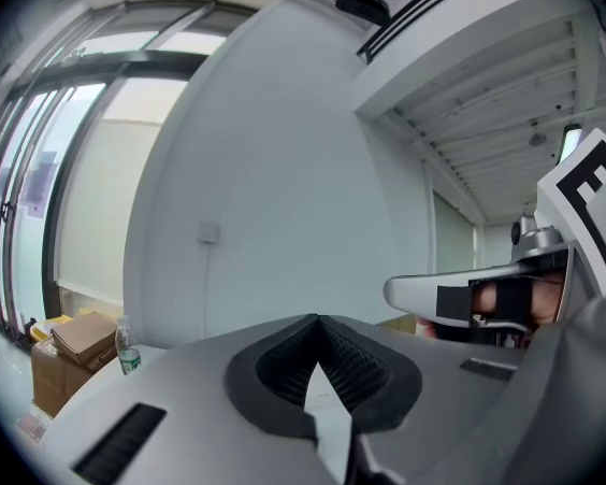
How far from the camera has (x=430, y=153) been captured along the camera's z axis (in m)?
1.427

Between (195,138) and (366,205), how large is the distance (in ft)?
3.567

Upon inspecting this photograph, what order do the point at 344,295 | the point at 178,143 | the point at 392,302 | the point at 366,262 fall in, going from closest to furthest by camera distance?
the point at 392,302, the point at 178,143, the point at 344,295, the point at 366,262

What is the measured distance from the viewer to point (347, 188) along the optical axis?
986mm

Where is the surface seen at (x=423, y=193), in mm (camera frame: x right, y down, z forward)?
(1326, -542, 1466)

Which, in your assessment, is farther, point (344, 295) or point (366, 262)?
point (366, 262)

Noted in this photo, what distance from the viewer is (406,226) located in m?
1.262

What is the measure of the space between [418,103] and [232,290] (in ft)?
6.805

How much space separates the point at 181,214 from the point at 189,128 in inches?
17.08

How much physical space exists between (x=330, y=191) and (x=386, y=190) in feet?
1.832

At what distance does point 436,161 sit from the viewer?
149.4cm

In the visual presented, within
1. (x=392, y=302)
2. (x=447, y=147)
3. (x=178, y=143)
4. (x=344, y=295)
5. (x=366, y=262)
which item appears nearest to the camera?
(x=392, y=302)

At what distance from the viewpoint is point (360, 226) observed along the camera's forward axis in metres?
1.016

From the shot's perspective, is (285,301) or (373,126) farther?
(373,126)

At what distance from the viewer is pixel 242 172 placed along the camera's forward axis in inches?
28.54

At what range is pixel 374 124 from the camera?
116.4 cm

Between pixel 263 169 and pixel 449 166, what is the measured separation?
103.47 inches

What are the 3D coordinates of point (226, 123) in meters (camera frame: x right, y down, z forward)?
(-0.407, -0.609, 0.684)

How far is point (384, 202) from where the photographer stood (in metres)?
1.136

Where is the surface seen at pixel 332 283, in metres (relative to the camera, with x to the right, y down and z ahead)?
(0.168, 0.236, 0.907)

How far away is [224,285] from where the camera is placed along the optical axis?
680mm

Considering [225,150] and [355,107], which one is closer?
[225,150]

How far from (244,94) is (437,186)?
104.07 inches
